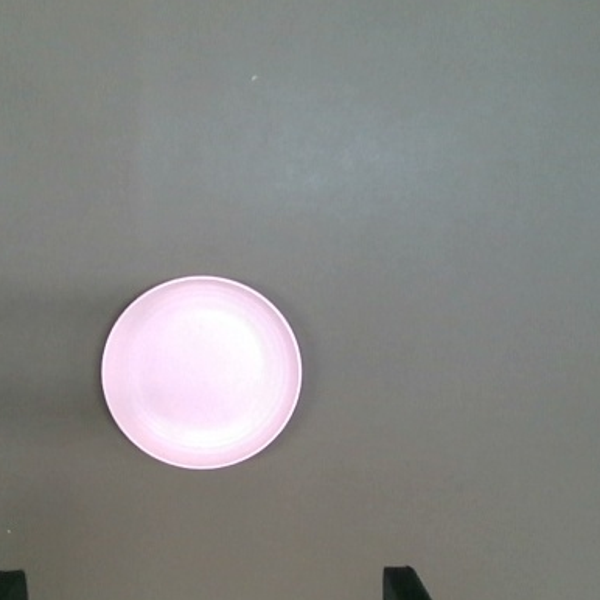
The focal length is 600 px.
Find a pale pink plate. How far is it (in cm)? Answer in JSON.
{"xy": [204, 373], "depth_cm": 61.3}
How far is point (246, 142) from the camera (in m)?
0.572
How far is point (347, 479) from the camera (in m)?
0.655
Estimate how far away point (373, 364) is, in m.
0.628
